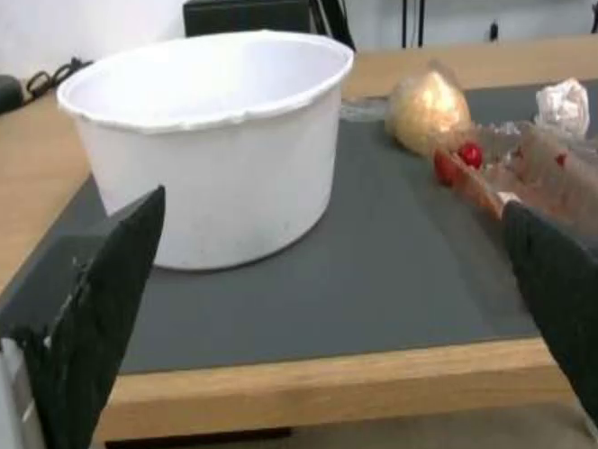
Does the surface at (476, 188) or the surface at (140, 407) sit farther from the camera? the surface at (476, 188)
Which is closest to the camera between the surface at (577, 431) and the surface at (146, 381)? the surface at (146, 381)
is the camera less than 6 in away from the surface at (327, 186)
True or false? false
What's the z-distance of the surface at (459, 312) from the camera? 10.7 in
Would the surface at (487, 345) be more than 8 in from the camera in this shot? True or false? true
